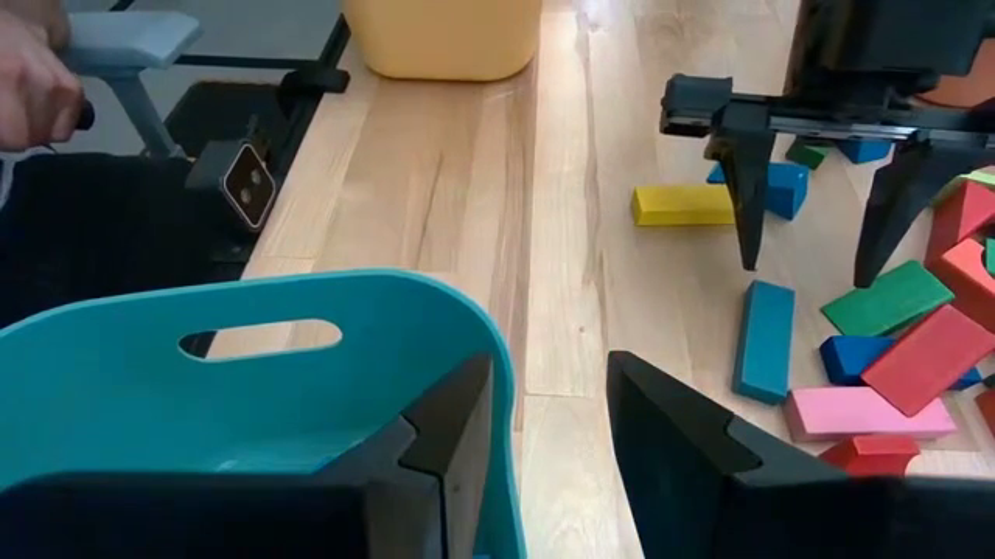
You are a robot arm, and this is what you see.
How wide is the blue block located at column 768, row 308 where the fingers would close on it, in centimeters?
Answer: 2.7 cm
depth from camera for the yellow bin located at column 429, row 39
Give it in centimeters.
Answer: 40.3 cm
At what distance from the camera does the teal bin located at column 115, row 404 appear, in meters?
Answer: 0.195 m
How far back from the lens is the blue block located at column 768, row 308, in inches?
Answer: 11.4 in
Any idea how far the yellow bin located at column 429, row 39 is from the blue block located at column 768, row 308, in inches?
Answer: 12.6 in
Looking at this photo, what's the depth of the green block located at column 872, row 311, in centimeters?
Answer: 29.1 cm
